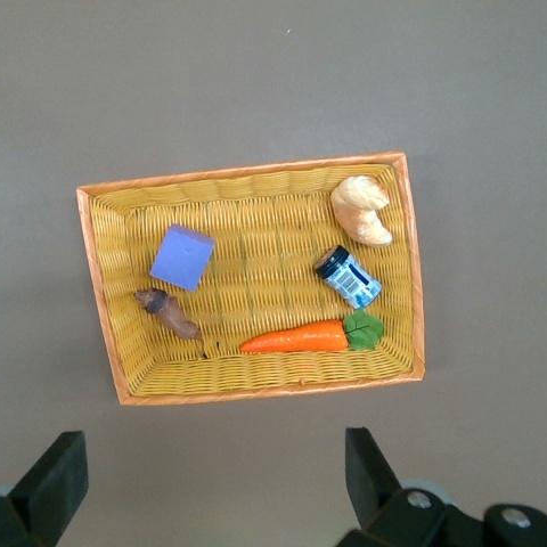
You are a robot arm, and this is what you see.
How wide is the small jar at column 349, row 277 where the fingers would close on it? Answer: Roughly 0.042 m.
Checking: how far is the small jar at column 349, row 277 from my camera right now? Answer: Roughly 0.547 m.
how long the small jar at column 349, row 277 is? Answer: Roughly 0.082 m.
